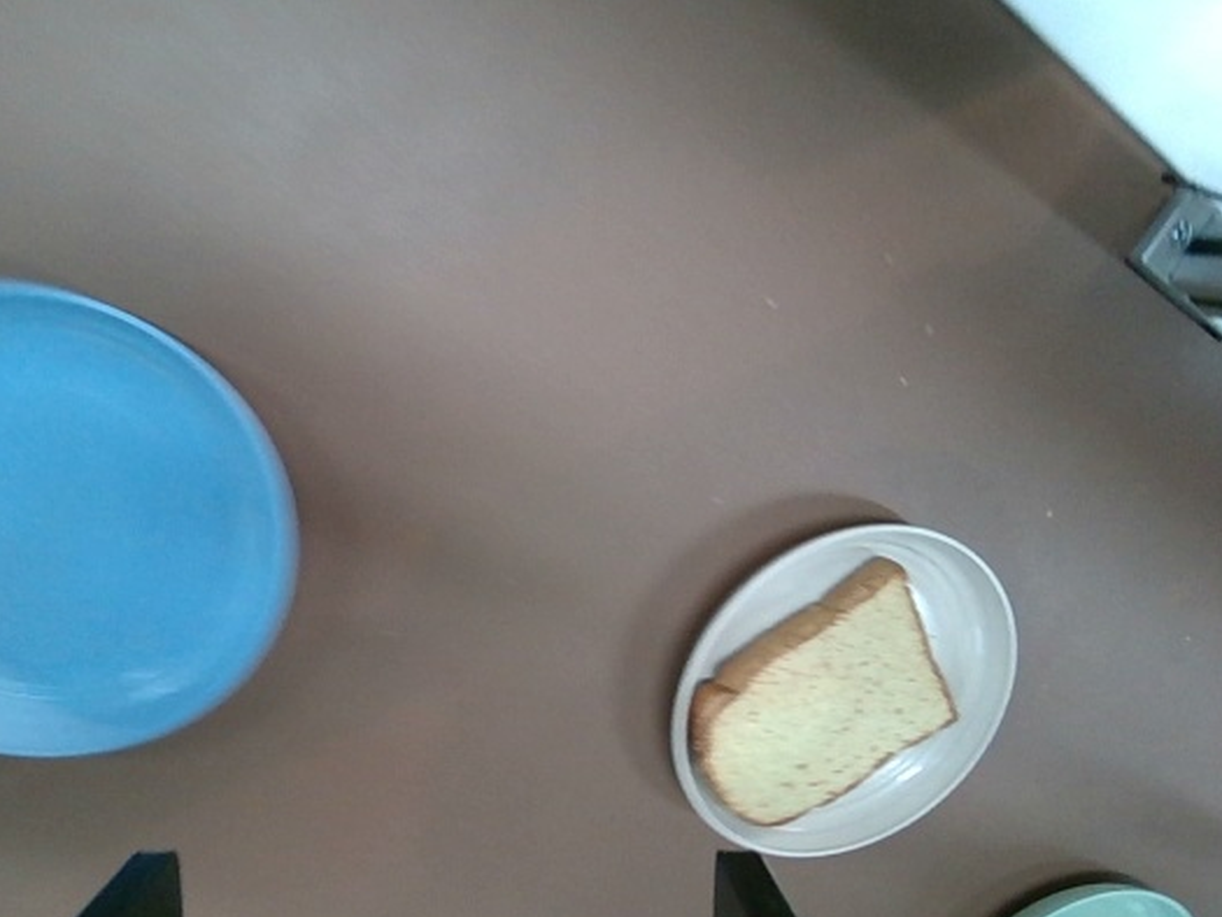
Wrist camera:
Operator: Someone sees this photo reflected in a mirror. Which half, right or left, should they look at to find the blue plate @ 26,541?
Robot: right
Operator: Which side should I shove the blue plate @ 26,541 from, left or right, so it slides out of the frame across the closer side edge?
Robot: right
